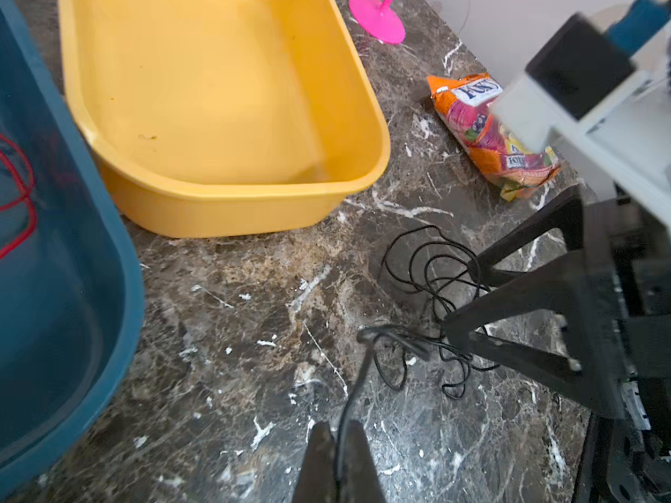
**So how far away from us is the point at column 84, row 311 in this picture, in cm?**
16.3 cm.

**Give me the depth of the point at column 396, row 268. (Unit: cm)**
26.7 cm.

**From the camera's point of view, is the point at column 48, row 392 or the point at column 415, row 58 farther away?**
The point at column 415, row 58.

**Depth of the point at column 201, row 92 from the viewer, in cm?**
24.5 cm.

**So how far away from us is the point at column 35, row 240 in this picture, in cm?**
16.7 cm.

